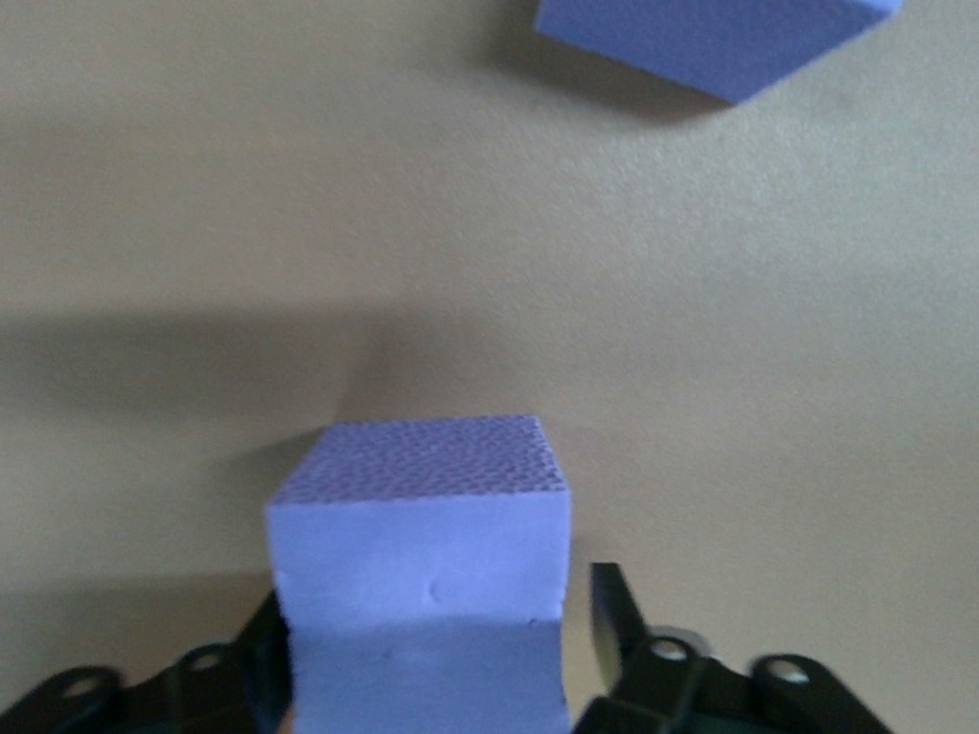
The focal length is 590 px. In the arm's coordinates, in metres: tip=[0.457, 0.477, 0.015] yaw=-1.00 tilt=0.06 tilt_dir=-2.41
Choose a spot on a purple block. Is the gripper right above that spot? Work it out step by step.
Purple block: pixel (421, 574)
Where the gripper would land: (454, 584)
Gap right in the image ≈ -0.004 m
Gap up in the image ≈ 0.027 m
Image right, in the arm's axes = (cos(yaw), sin(yaw)) = (cos(-1.00), sin(-1.00)) = (0.540, -0.841)
Image up, in the arm's axes = (-sin(yaw), cos(yaw)) = (0.841, 0.540)
Move = gap right × image right + gap up × image up = -0.004 × (0.540, -0.841) + 0.027 × (0.841, 0.540) = (0.021, 0.018) m
Target = tip + move = (0.457, 0.477) + (0.021, 0.018) = (0.478, 0.495) m
Distance to move = √(0.021² + 0.018²) = 0.028 m
Lined up (within 0.02 m)? 0.028 ≥ 0.02, so no
